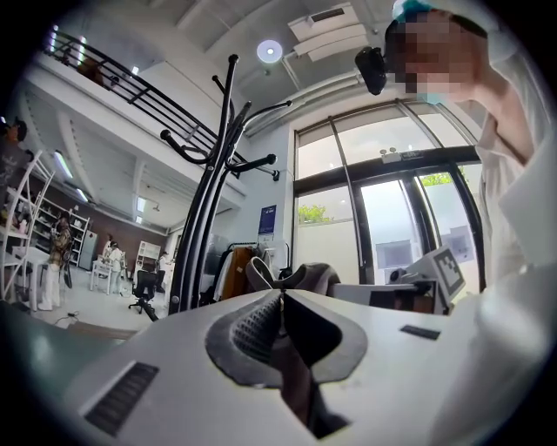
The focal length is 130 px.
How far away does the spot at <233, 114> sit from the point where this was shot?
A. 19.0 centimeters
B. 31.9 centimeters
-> B
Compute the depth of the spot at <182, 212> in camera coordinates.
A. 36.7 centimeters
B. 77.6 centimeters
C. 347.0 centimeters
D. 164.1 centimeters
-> C
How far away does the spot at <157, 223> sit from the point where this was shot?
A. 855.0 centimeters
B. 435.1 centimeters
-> B
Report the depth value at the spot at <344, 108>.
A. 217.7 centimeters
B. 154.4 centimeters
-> A
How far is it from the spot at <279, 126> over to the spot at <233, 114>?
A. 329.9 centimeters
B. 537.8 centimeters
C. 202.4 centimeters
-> A
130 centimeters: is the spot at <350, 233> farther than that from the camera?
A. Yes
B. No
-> A
